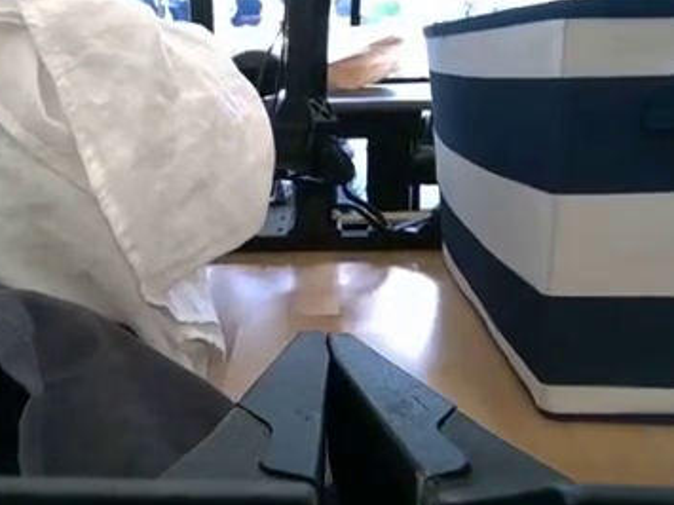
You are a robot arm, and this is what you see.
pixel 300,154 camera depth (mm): 715
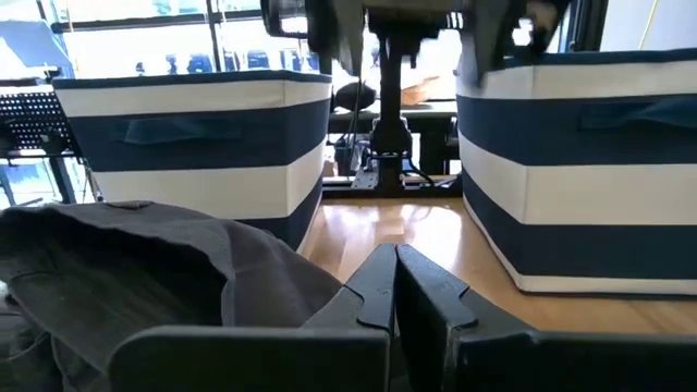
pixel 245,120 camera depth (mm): 380
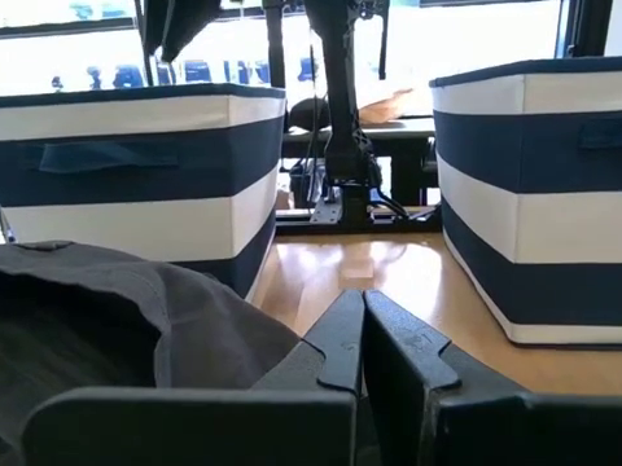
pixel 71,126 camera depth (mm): 373
